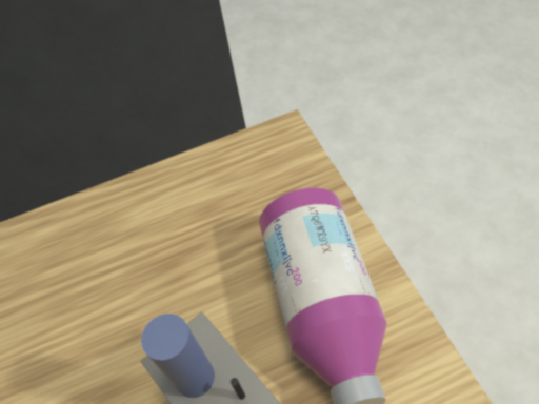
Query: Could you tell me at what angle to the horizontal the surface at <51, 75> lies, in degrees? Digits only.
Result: 90
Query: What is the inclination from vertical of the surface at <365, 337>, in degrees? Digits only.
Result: 45
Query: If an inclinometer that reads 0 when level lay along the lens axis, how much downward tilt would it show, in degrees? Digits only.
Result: 54
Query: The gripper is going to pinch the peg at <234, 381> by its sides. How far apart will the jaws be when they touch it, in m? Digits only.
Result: 0.004
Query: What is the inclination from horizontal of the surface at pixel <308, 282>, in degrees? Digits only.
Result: 20
